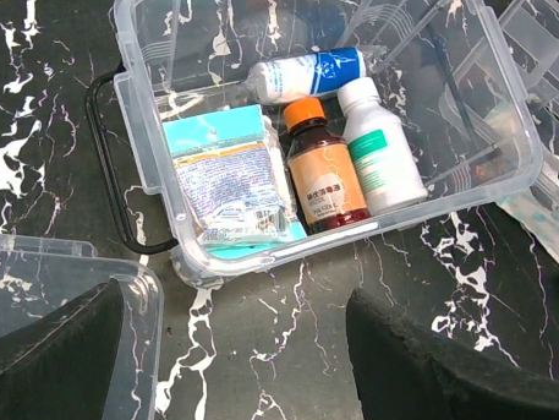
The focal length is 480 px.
Which has fewer pixel columns between it and the image's left edge: the black handle or the orange cap at (303, 112)? -> the black handle
Pushing the white bottle at (381, 148) over toward the packet at (228, 179): left or right, camera view? -> left
If the camera pans right, will the black handle drift toward the middle of the frame? -> no
To fix the centring error on the white bottle at (381, 148), should the camera be rotated right or left? -> right
